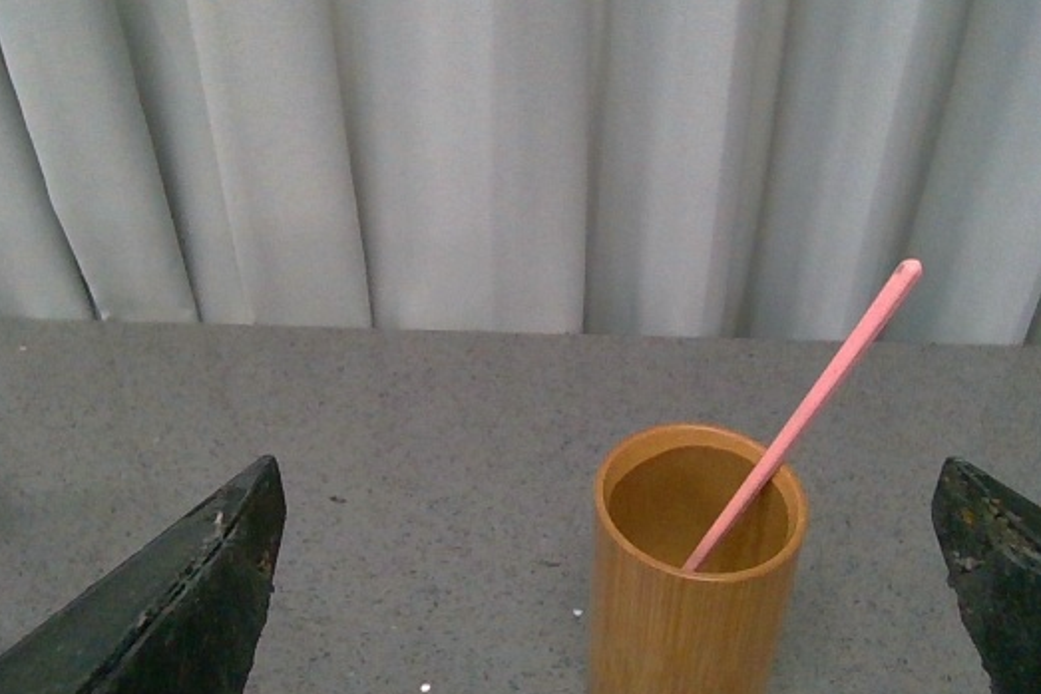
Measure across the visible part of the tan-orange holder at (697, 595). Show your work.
Physical size ~ 7.5 cm
Opposite edges: (593, 593), (788, 598)
Size in the image = sqrt((788 - 593)**2 + (598 - 593)**2) = 195 px
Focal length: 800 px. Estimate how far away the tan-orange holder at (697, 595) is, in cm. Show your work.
Depth = focal length * physical size / size in the image = 800 * 7.5 / 195 = 30.8 cm
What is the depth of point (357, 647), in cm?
39.4
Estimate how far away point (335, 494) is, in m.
0.485
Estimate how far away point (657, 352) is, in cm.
61.3
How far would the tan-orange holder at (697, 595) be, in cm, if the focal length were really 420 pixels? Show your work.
Depth = focal length * physical size / size in the image = 420 * 7.5 / 195 = 16.2 cm
